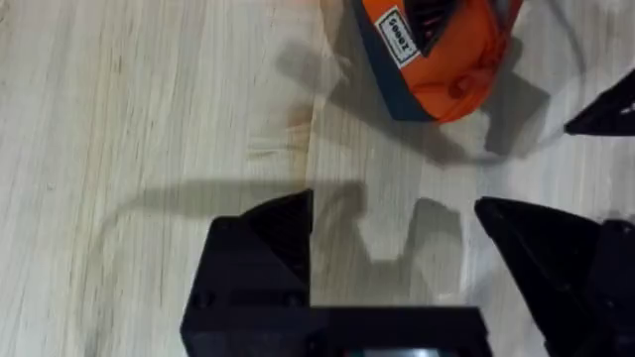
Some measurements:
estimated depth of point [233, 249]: 0.146 meters.
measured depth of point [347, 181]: 0.281 meters.
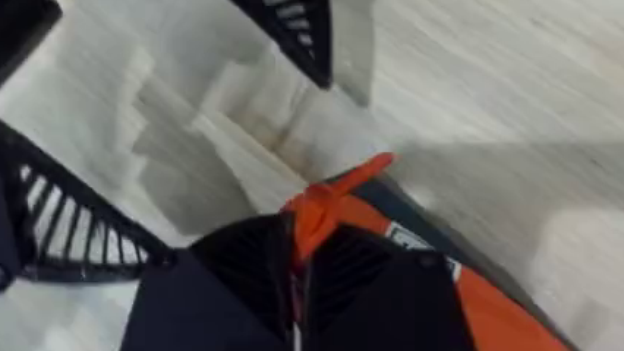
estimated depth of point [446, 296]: 0.154 meters.
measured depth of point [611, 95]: 0.280 meters.
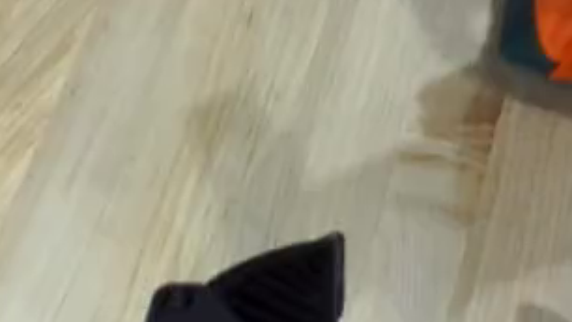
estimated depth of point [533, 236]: 0.333 meters.
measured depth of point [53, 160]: 0.368 meters.
